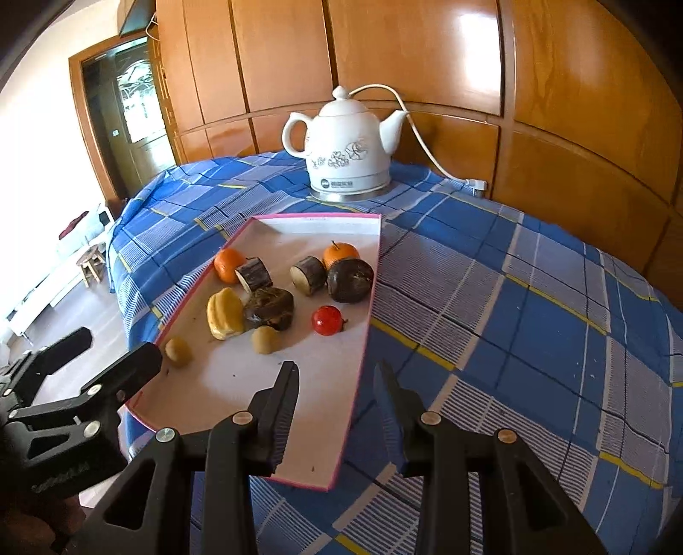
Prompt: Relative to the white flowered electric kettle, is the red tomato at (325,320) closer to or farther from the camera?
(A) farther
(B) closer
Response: (B) closer

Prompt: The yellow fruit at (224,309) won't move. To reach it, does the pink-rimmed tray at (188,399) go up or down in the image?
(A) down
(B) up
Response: (B) up

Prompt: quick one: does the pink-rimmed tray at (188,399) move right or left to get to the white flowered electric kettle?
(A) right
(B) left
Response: (A) right

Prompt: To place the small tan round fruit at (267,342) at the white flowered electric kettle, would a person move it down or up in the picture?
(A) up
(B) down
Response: (A) up

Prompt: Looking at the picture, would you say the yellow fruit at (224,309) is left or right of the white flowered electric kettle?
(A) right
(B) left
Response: (B) left

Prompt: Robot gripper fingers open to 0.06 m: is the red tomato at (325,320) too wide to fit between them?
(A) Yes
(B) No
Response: (B) No

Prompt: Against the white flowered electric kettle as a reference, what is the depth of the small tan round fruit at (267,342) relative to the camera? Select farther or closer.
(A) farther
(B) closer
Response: (B) closer

